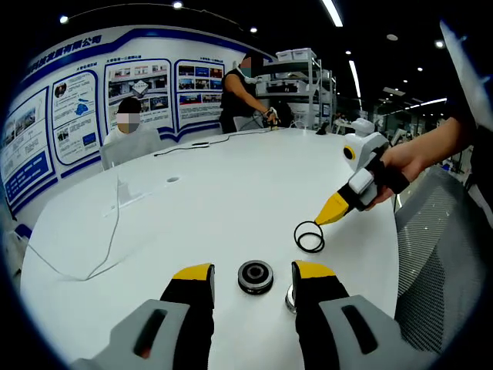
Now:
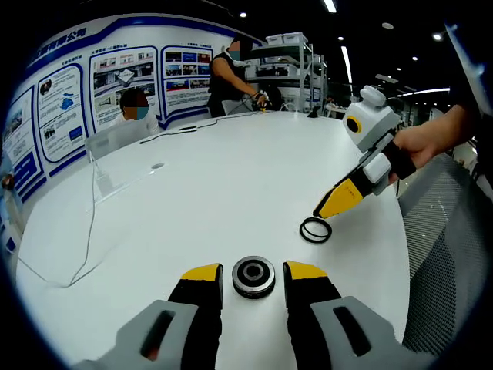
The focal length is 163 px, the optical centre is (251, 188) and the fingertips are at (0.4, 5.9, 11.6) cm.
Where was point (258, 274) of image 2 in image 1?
[259, 274]
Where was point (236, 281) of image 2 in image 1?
[240, 279]
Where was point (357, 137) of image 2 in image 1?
[352, 160]
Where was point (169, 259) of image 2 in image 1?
[184, 260]
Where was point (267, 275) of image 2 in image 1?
[266, 275]
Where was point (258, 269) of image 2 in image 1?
[259, 270]
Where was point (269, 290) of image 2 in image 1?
[268, 287]
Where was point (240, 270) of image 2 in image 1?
[245, 270]
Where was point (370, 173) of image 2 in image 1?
[353, 185]
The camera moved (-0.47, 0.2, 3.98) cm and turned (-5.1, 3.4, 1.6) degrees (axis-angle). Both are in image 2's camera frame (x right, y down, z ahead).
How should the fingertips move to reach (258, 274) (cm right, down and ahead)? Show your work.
In image 1: (259, 274)
Lens distortion: small
Corrected for the turn = (259, 274) rotated by (5.1, -3.4, -1.6) degrees = (251, 256)
Disparity in y = 256 - 274 = -18 px
Pixels from centre = 256 - 188 = 68 px
Depth = (focal length * move down - pixels from centre * move ahead) / disparity = (163 * 0.2 - 68 * 3.98) / (-18) = (32.6 - 270.64) / (-18) = -238.04 / (-18) = 13.2 cm
Right of the camera ~ 0.7 cm
Down from the camera ~ 7.7 cm
Offset = (right, down, depth) - fingertips = (0.7, 7.7, 13.2) - (0.4, 5.9, 11.6) = (0.3, 1.8, 1.6) cm
If I closed now, would that point be between the fingertips? no
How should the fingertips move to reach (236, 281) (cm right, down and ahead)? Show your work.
In image 1: (240, 279)
Lens distortion: large, but it has little effect on this depth
Corrected for the turn = (240, 279) rotated by (5.1, -3.4, -1.6) degrees = (233, 262)
Disparity in y = 262 - 281 = -19 px
Pixels from centre = 262 - 188 = 74 px
Depth = (focal length * move down - pixels from centre * move ahead) / disparity = (163 * 0.2 - 74 * 3.98) / (-19) = (32.6 - 294.52) / (-19) = -261.92 / (-19) = 13.8 cm
Right of the camera ~ -1.4 cm
Down from the camera ~ 8.9 cm
Offset = (right, down, depth) - fingertips = (-1.4, 8.9, 13.8) - (0.4, 5.9, 11.6) = (-1.8, 3.0, 2.2) cm
If I closed now, would that point be between the fingertips? no
